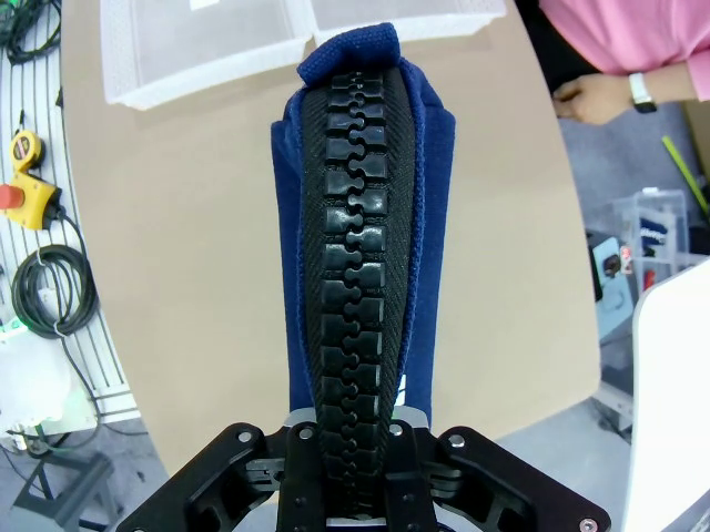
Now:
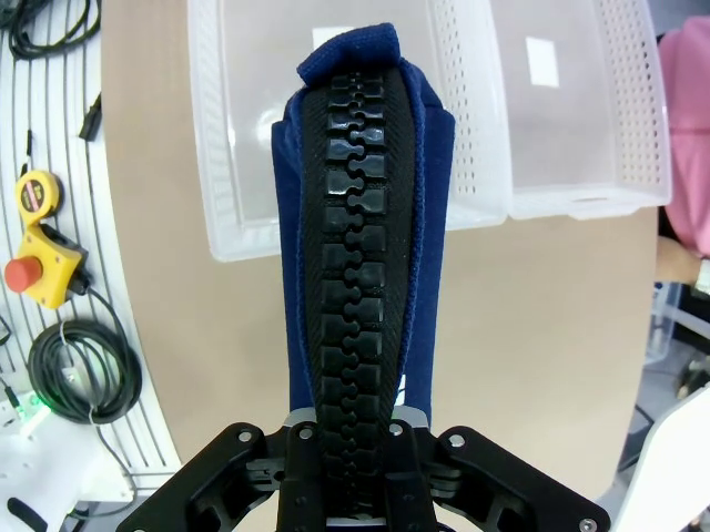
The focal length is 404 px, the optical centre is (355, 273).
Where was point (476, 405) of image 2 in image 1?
hidden
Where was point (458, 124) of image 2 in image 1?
[288, 5]
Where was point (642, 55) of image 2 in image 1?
out of view
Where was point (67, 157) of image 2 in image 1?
[48, 124]
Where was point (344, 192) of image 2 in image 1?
moved
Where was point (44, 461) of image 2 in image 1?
[11, 360]
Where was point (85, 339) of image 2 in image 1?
[58, 259]
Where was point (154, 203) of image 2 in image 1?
[90, 108]
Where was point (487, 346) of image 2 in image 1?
hidden
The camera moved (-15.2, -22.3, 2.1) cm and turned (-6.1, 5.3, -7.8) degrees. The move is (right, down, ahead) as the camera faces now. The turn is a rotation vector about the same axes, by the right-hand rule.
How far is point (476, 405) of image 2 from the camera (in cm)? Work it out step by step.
Match in image 1: hidden, so can't triangulate
Depth by eye ≈ 41.0 cm
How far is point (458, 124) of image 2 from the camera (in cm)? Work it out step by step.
Match in image 1: (288, 5)
Lens distortion: too large to triangulate
Depth by eye ≈ 31.7 cm
